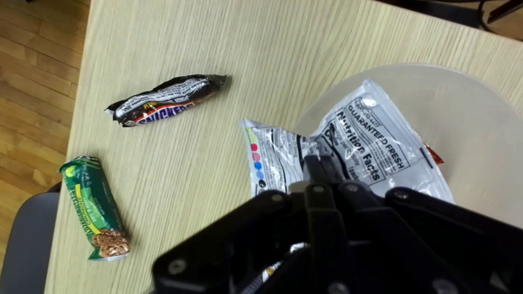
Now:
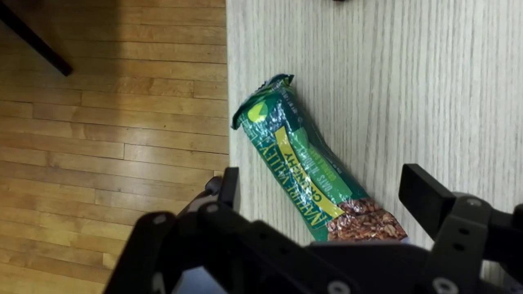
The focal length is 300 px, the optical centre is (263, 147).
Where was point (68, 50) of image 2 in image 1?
out of view
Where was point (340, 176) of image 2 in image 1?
[102, 216]
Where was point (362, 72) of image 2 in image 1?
[138, 163]
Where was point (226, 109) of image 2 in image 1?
hidden
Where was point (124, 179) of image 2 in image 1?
[64, 113]
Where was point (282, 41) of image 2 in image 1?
[101, 130]
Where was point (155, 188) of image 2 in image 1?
hidden
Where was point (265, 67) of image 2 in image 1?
[90, 140]
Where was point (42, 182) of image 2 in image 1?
out of view
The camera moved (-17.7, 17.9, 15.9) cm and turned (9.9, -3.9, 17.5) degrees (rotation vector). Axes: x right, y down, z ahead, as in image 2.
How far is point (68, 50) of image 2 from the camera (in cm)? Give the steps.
Match in image 1: out of view, so can't triangulate
Estimated depth ≈ 98.9 cm
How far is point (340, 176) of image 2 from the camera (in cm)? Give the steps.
Match in image 1: (102, 216)
Lens distortion: small
With the camera's turn undone = (102, 216) rotated by (-9.9, 3.9, -17.5) degrees = (154, 315)
Parallax in x = 154 − 340 = -186 px
Pixels from centre = 154 − 263 = -109 px
Depth = (focal length × move right − pixels from centre × move ahead) / parallax = (300 × (-17.7) − (-109) × 15.9) / (-186) = (-5310 − (-1733.1)) / (-186) = -3576.9 / (-186) = 19.2 cm
